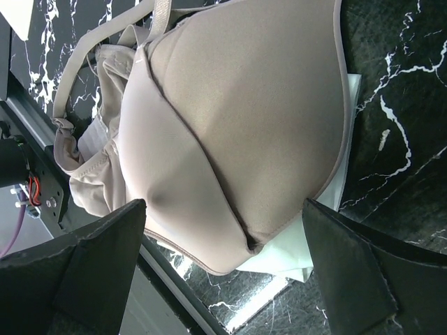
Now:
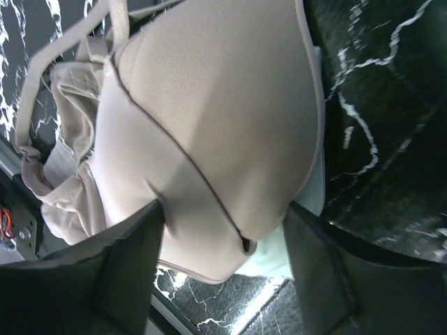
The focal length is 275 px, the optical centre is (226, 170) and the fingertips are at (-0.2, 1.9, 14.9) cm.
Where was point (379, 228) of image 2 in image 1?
[404, 231]
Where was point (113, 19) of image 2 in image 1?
[155, 11]
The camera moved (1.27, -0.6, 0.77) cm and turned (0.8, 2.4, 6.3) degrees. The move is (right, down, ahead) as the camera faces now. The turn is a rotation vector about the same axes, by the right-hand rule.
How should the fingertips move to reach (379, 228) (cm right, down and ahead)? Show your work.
In image 1: (404, 231)
Lens distortion: small
Without the rotation = (404, 231) rotated by (-0.8, -2.4, -6.3) degrees = (394, 215)
Parallax in x = 394 − 379 = 15 px
Pixels from centre = 394 − 226 = 168 px
Depth = (focal length × move right − pixels from centre × move ahead) ÷ parallax = (275 × 1.27 − 168 × 0.77) ÷ 15 = (349.25 − 129.36) ÷ 15 = 219.89 ÷ 15 = 14.7 cm
Right of the camera ≈ 8.3 cm
Down from the camera ≈ 3.2 cm
From the fingertips = (right, down, depth) − fingertips = (8.3, 3.2, 14.7) − (-0.2, 1.9, 14.9) = (8.5, 1.3, -0.2) cm
Would the fingertips close on that exact spot? no
